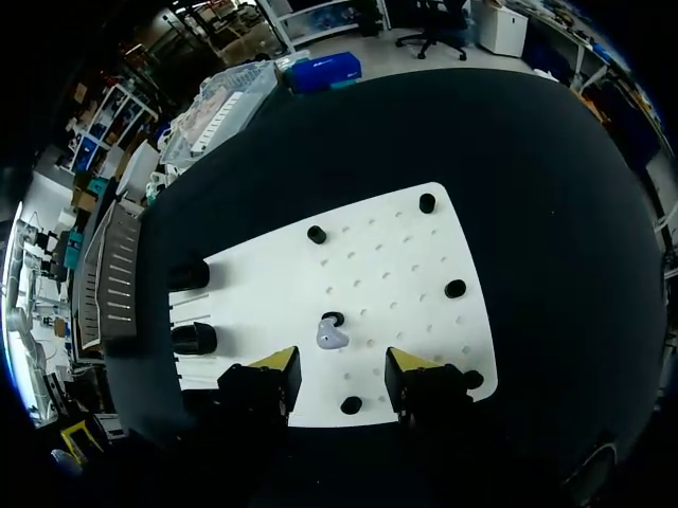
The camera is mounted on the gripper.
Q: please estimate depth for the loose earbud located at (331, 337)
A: 0.114 meters.
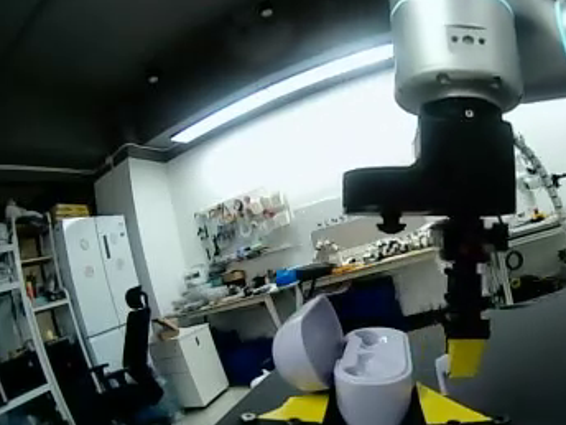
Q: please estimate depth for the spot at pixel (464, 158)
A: 0.187 meters.
